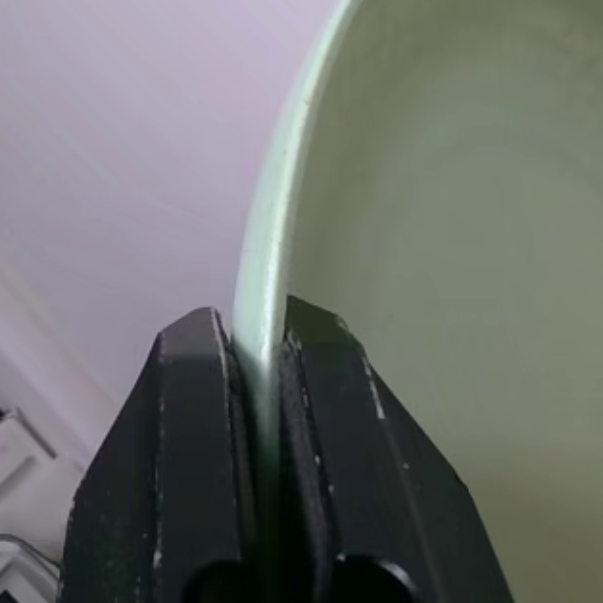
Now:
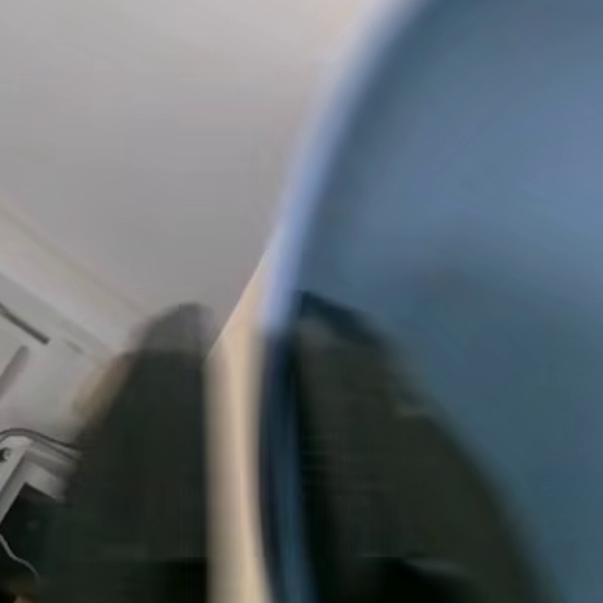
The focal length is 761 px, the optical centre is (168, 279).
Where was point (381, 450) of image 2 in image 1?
on the gripper
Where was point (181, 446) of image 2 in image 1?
on the gripper
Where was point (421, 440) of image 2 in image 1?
on the gripper
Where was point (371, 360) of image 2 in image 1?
on the gripper
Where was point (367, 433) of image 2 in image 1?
on the gripper
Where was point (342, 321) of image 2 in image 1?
on the gripper
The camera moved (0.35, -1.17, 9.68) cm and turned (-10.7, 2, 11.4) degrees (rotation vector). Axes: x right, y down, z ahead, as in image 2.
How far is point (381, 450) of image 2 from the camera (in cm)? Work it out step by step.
Match in image 1: it moves with the camera, so can't triangulate
Depth ≈ 6.9 cm
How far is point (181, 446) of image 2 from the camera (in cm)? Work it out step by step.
Match in image 1: it moves with the camera, so can't triangulate
Depth ≈ 7.0 cm
